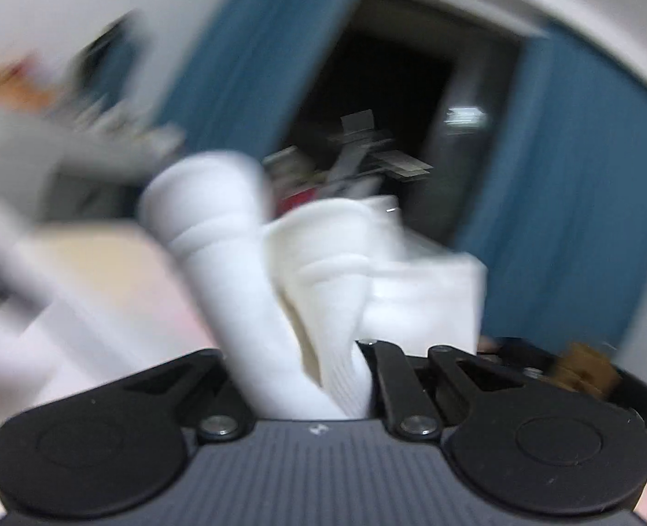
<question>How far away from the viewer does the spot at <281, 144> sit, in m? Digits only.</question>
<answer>1.805</answer>
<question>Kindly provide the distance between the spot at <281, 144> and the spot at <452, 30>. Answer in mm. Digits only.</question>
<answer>1344</answer>
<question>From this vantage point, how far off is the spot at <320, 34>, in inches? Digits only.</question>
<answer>63.8</answer>
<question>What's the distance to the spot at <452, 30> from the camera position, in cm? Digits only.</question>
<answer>169.6</answer>
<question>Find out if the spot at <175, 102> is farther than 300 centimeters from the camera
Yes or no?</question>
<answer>No.</answer>
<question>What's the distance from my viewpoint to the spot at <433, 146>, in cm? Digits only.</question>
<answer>175.9</answer>
